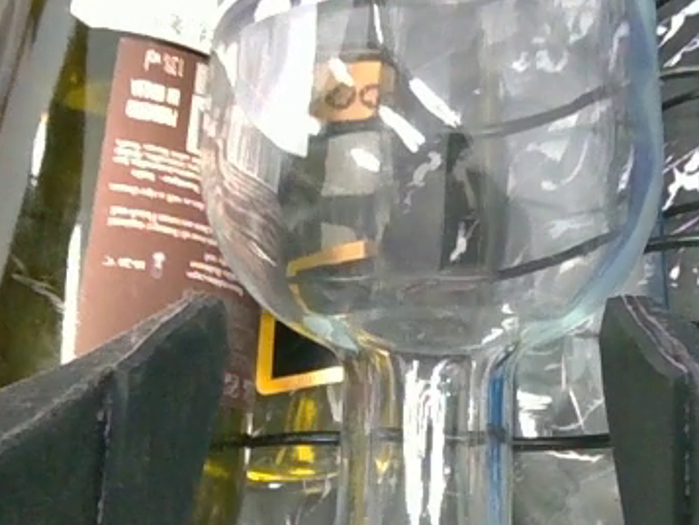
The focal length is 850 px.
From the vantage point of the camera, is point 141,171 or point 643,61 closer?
point 643,61

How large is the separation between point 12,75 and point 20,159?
22mm

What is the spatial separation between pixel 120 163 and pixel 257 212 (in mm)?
53

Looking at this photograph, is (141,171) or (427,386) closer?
(427,386)

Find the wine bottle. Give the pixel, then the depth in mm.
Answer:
[429,126], 137 mm

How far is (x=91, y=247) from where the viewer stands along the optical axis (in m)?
0.182

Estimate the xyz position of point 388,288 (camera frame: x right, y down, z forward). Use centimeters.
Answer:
(0.7, 0.4, 14.1)

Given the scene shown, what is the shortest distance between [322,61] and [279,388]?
0.301ft

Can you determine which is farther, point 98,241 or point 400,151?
point 98,241

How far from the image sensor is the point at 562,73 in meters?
0.139

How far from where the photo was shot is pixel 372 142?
0.451ft

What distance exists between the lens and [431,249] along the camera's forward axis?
0.453ft

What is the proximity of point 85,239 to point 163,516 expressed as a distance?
0.239 ft

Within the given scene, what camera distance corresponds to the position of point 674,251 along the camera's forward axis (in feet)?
0.953

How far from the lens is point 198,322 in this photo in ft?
0.467

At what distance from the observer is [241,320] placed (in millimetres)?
198

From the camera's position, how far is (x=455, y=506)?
0.148 meters

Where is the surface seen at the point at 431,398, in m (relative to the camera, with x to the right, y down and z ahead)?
(0.015, 0.024, 0.152)
